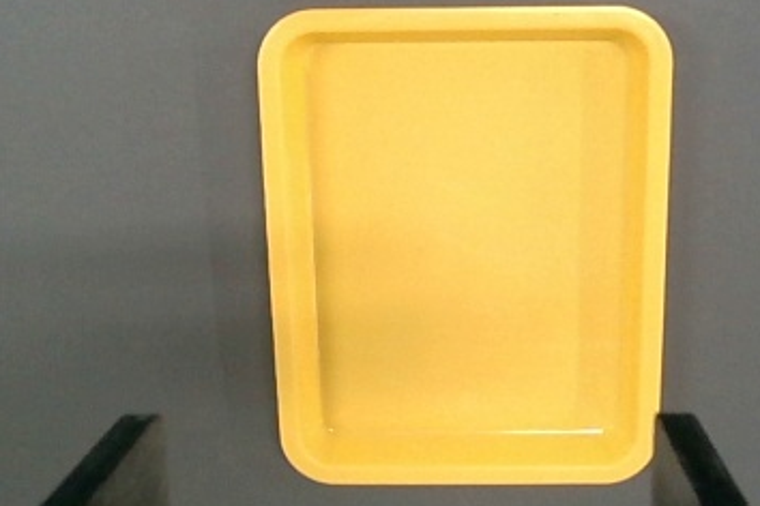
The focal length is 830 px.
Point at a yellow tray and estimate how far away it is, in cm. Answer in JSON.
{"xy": [469, 159], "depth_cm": 56.3}
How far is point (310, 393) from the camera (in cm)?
58.8
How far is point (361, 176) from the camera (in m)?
0.57
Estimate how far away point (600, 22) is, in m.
0.52
